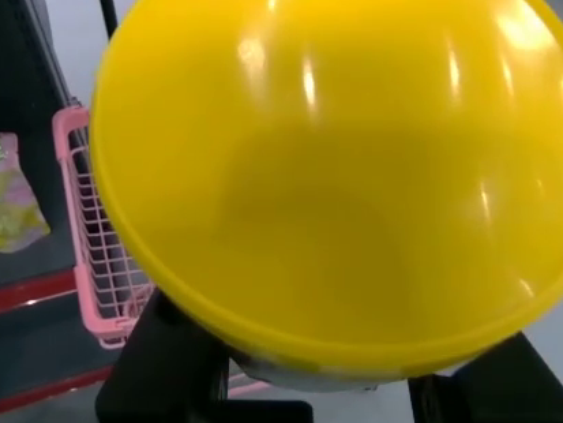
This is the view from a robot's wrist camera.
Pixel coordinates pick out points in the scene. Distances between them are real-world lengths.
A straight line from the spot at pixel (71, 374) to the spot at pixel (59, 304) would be 15.8cm long.
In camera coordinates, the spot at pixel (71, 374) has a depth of 98.0cm.
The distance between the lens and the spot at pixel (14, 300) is 68.7cm.
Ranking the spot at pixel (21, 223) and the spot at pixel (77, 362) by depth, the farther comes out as the spot at pixel (77, 362).
